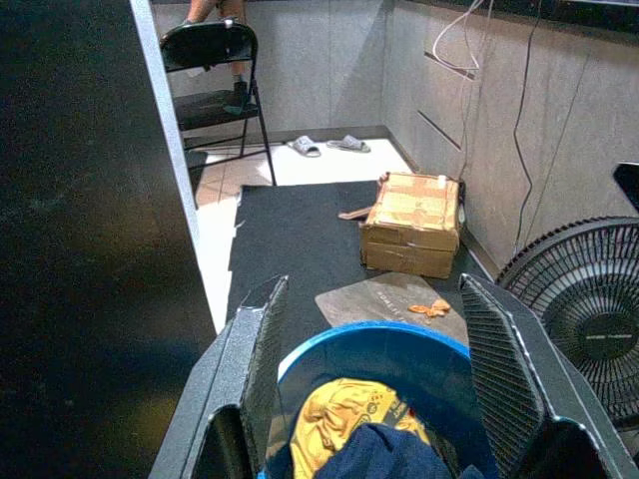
<question>hey which is further back, the flat grey sheet at [385, 300] or pixel [496, 314]</question>
<answer>The flat grey sheet at [385, 300] is further.</answer>
<question>Work out which of pixel [466, 97] and pixel [596, 358] is closer to the camera.</question>
<answer>Pixel [596, 358] is closest.</answer>
<question>What is the direct line distance between the flat grey sheet at [385, 300] and pixel [446, 305]?</question>
<answer>My estimate is 7.1in.</answer>
<question>what is distance between pixel [424, 192] and pixel [386, 456]</question>
<answer>roughly 40.7in</answer>
<question>what is distance of pixel [386, 456] to the camera</question>
<answer>Depth: 17.9in.</answer>
<question>Check the photo: how much farther is pixel [446, 305] than pixel [489, 342]?</question>
<answer>Close to 44.2in.</answer>
